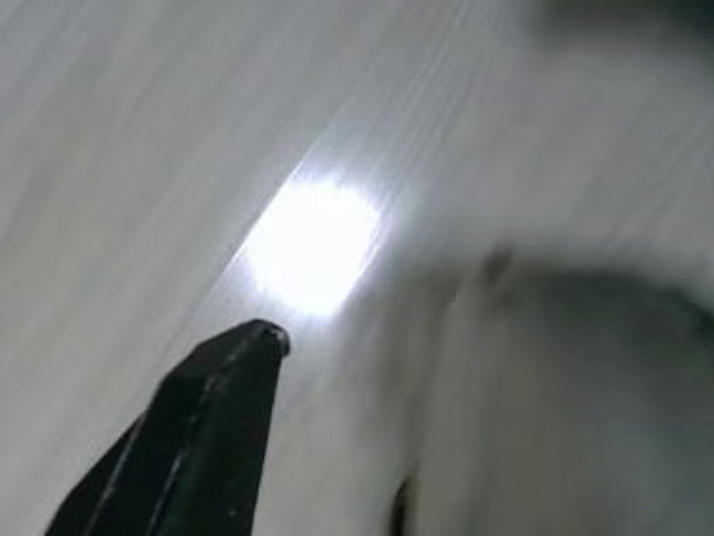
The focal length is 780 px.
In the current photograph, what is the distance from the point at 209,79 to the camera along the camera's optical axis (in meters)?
0.516

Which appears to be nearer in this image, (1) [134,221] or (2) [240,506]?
(2) [240,506]

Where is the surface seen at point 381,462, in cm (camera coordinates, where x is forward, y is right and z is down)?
(50.0, 1.7, 12.5)

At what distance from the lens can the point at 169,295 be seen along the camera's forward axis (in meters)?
0.510

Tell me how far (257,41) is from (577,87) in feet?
0.700

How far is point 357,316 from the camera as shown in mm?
505

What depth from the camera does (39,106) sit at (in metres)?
0.519

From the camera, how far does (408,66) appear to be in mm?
512

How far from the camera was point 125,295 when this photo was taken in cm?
51.1

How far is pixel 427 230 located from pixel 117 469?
43.7cm

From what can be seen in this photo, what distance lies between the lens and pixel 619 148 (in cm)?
50.5

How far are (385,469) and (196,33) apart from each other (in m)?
0.307

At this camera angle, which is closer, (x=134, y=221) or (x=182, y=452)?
(x=182, y=452)

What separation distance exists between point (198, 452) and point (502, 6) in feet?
1.601

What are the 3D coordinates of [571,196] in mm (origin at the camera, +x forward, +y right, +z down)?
(504, 143, -48)

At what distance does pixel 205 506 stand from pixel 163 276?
443mm

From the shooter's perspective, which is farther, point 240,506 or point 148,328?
point 148,328

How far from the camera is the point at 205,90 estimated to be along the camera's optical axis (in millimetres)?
516

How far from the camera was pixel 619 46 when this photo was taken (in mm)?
509

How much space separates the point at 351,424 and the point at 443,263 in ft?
0.391

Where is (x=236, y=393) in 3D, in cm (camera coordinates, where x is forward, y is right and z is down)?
(8.9, -1.3, 1.4)
